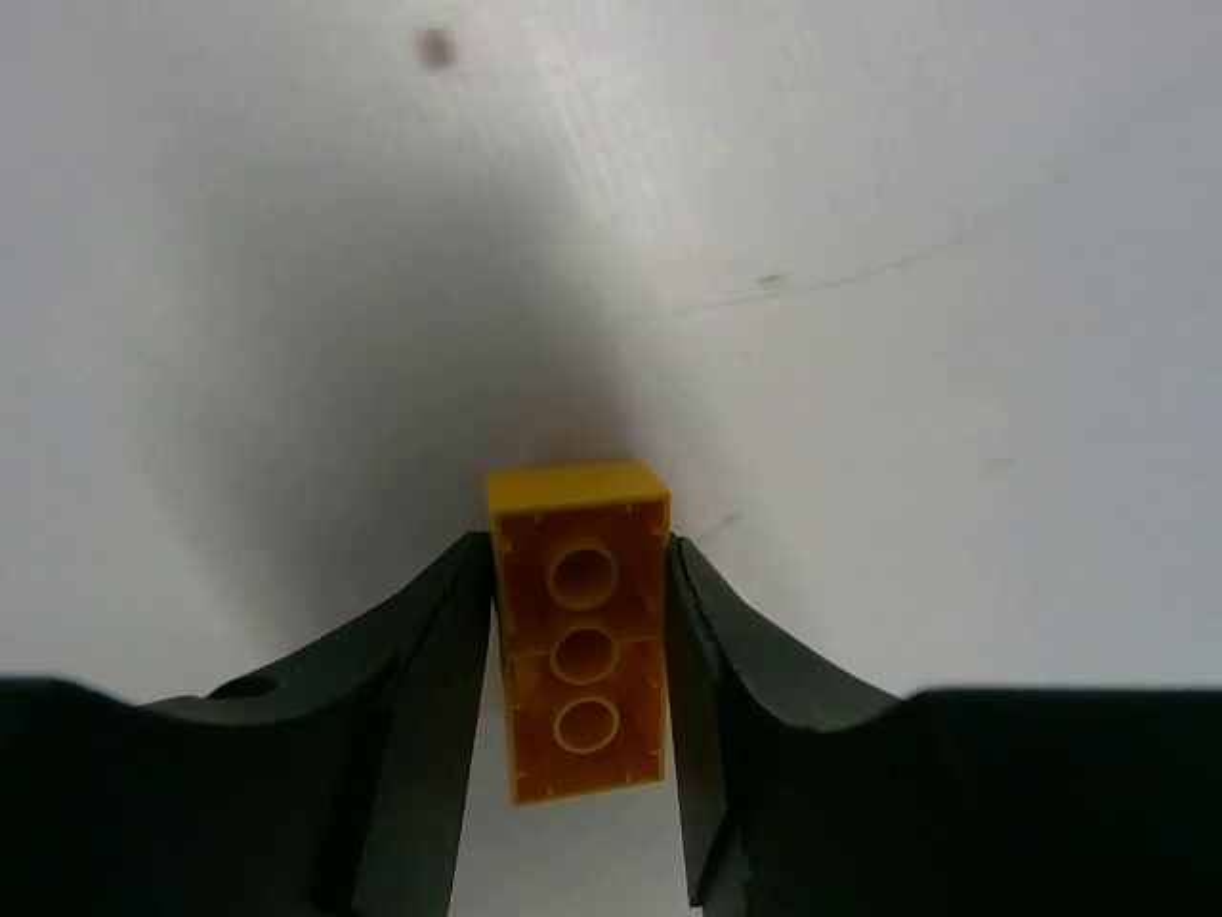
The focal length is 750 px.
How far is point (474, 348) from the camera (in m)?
0.14
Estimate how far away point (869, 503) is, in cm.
16.6
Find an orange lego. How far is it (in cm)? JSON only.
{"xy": [583, 633], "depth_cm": 14.0}
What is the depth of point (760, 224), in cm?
14.3
